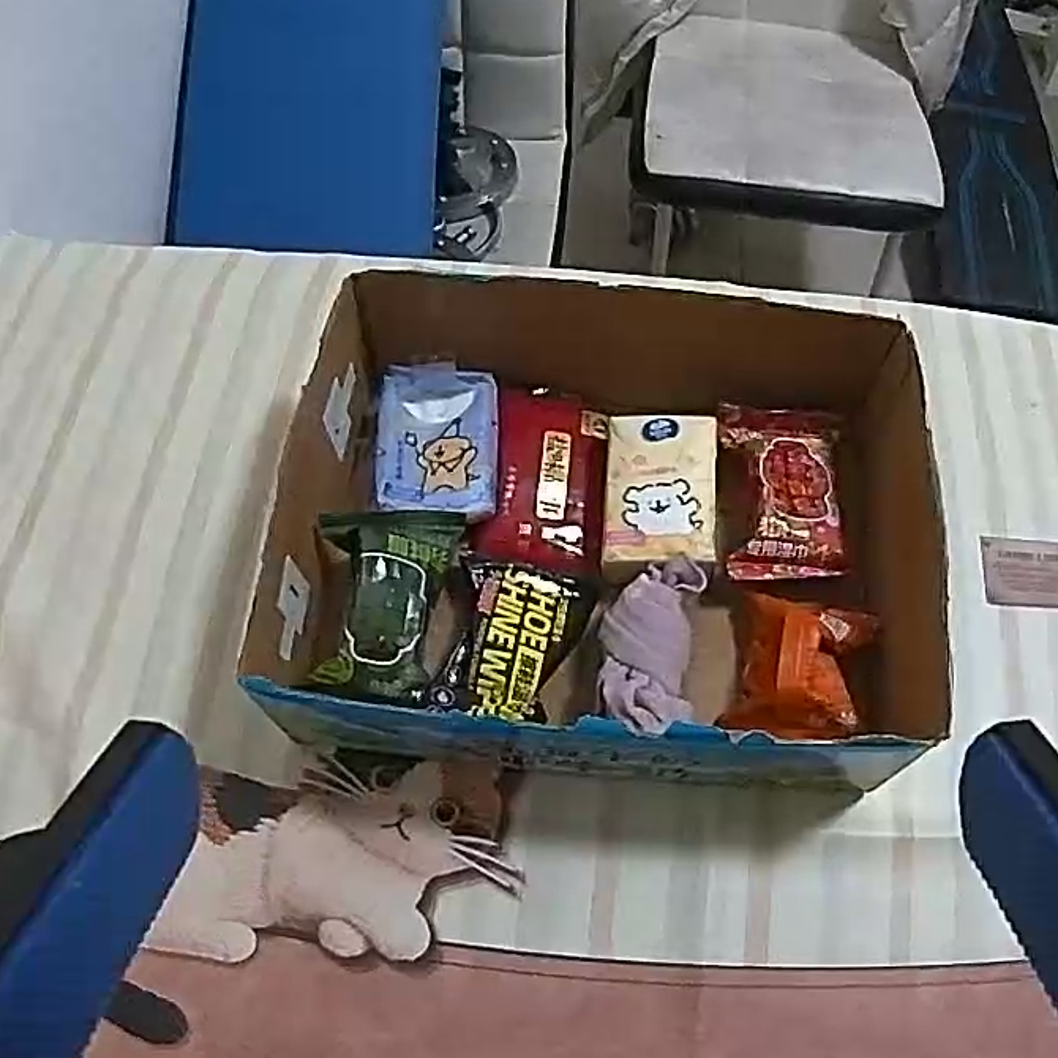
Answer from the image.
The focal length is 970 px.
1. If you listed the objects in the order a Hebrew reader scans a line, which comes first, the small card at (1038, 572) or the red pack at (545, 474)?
the small card
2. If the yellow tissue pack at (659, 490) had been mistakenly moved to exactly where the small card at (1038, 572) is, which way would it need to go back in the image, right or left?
left
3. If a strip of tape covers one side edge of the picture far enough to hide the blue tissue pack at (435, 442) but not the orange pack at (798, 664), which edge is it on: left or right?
left
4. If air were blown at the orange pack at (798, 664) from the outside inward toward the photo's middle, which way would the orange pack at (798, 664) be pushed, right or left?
left
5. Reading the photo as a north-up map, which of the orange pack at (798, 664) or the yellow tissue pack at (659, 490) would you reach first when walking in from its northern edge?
the yellow tissue pack
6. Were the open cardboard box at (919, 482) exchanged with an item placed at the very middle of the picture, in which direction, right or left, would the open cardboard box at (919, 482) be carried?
left
